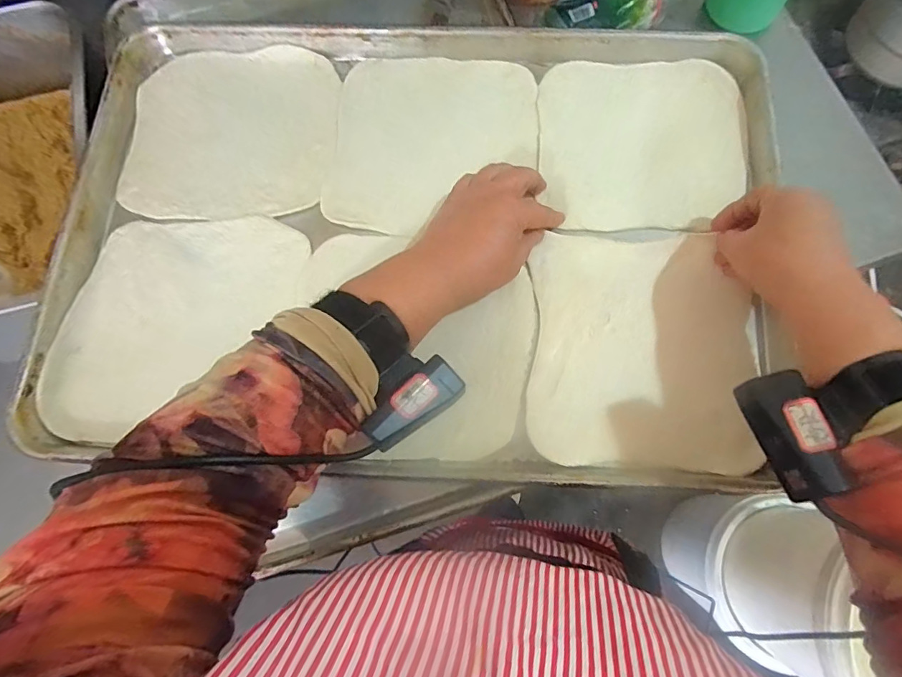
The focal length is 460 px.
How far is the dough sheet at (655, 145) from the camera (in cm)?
41.9
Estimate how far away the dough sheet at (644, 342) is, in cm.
37.3
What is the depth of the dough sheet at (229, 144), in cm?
43.5
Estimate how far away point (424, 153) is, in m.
0.42
